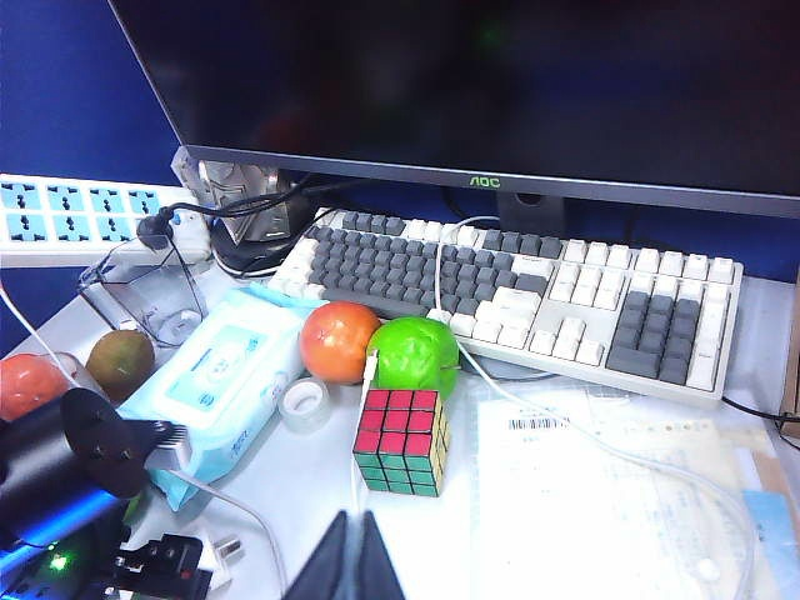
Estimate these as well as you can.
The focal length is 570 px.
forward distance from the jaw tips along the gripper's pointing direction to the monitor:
290 mm.
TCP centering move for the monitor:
Right 143 mm; up 3 mm.
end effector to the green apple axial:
304 mm.
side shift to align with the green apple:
Right 11 mm.
